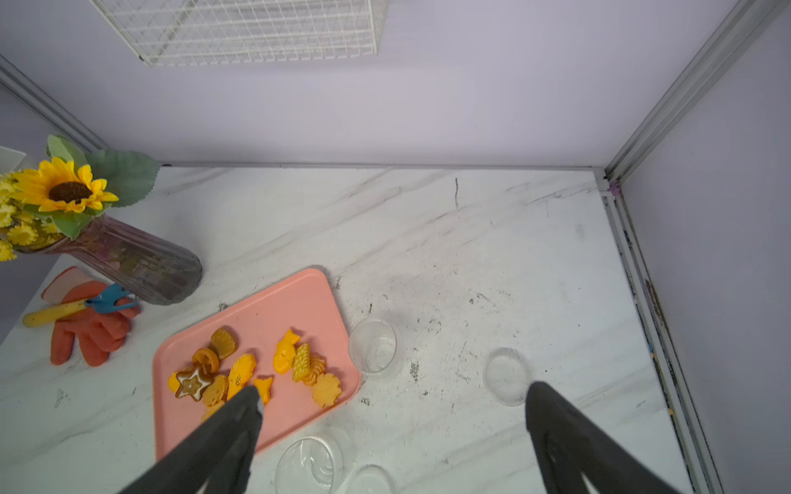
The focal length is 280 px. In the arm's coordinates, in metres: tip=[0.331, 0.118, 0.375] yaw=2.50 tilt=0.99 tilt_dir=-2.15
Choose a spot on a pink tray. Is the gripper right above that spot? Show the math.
Pink tray: at (295, 304)
Spot straight below the gripper: (415, 409)
Offset right in the image ≈ -0.206 m
Offset up in the image ≈ 0.149 m
Image right, in the arm's axes = (cos(yaw), sin(yaw)) = (cos(2.50), sin(2.50)) = (-0.801, 0.598)
Image up, in the arm's axes = (-sin(yaw), cos(yaw)) = (-0.598, -0.801)
Move = offset right × image right + offset up × image up = -0.206 × (-0.801, 0.598) + 0.149 × (-0.598, -0.801) = (0.076, -0.243) m
New position = tip + move = (0.331, 0.118) + (0.076, -0.243) = (0.407, -0.125) m
Length of the move = √(0.076² + (-0.243)²) = 0.255 m
Lined up (within 0.02 m)? 0.255 ≥ 0.02, so no
